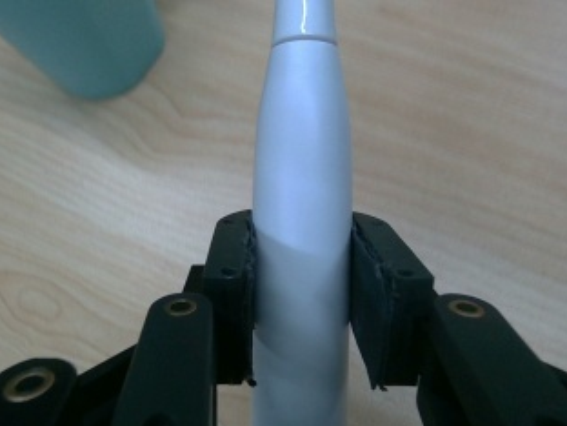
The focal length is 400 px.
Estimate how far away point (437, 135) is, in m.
0.194
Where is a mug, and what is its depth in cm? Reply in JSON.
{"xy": [75, 40], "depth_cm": 19.1}
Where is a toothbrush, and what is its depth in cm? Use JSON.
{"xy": [302, 226], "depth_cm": 9.0}
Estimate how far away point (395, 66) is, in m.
0.211
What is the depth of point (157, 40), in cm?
22.6
